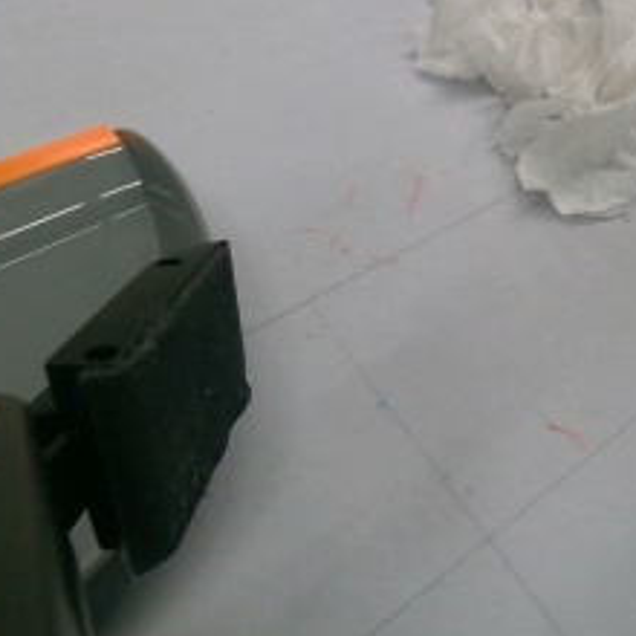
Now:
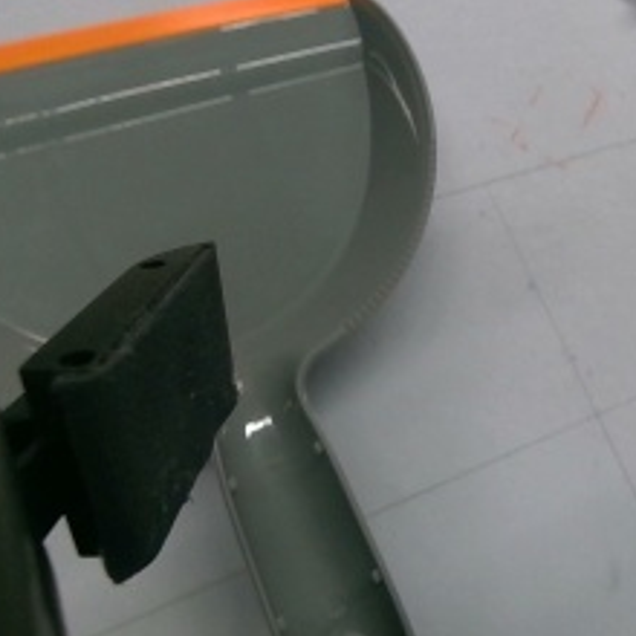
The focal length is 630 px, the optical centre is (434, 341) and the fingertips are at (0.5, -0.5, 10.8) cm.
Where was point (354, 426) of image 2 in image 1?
out of view
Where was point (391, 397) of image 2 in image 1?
[230, 588]
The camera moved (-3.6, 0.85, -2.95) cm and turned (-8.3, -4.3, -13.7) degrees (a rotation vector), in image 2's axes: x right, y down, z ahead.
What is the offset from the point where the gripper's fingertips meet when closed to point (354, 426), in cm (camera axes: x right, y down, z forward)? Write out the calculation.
Same point in image 1: out of view, so can't triangulate
Depth by eye: about 19.0 cm
Right of the camera = (x - centre x) * depth / focal length = (354 - 434) * 19.0 / 630 = -2.4 cm
Down from the camera = (y - centre y) * depth / focal length = (426 - 341) * 19.0 / 630 = 2.6 cm
Offset = (right, down, depth) - fingertips = (-2.4, 2.6, 19.0) - (0.5, -0.5, 10.8) = (-2.9, 3.1, 8.2) cm
Between the fingers? no
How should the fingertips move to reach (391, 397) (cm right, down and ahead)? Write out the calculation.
Same point in image 1: (230, 588)
Lens distortion: small
With the camera's turn undone = (230, 588) rotated by (8.3, 4.3, 13.7) degrees = (249, 439)
Shift in x = 249 - 391 = -142 px
Pixels from centre = 249 - 434 = -185 px
Depth = (focal length * move right - pixels from centre * move ahead) / shift = (630 * (-3.6) - (-185) * (-2.95)) / (-142) = (-2268 - 545.75) / (-142) = -2813.75 / (-142) = 19.8 cm
Right of the camera = (x - centre x) * depth / focal length = (391 - 434) * 19.8 / 630 = -1.4 cm
Down from the camera = (y - centre y) * depth / focal length = (397 - 341) * 19.8 / 630 = 1.8 cm
Offset = (right, down, depth) - fingertips = (-1.4, 1.8, 19.8) - (0.5, -0.5, 10.8) = (-1.9, 2.3, 9.0) cm
Between the fingers? no
